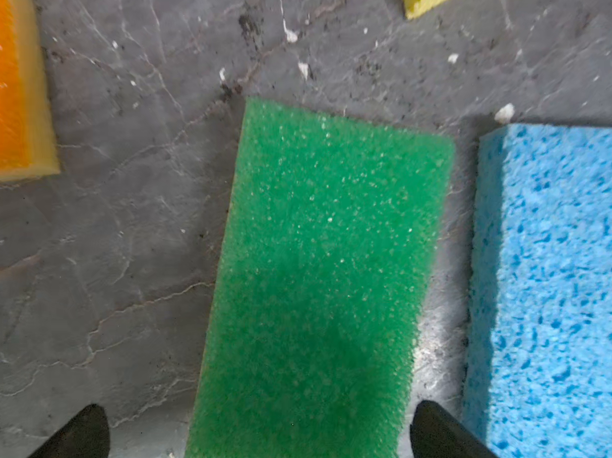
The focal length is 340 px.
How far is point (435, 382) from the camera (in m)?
0.127
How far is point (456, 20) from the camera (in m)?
0.124
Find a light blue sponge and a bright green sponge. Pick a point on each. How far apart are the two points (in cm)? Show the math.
Light blue sponge: at (602, 236), depth ≈ 10.9 cm
Bright green sponge: at (340, 184), depth ≈ 10.5 cm
Difference across the image ≈ 8.7 cm
Depth difference = 10.9 - 10.5 = 0.4 cm
Total distance = √(difference across the image² + depth difference²) = √(8.7² + 0.4²) = 8.7 cm
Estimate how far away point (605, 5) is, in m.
0.123
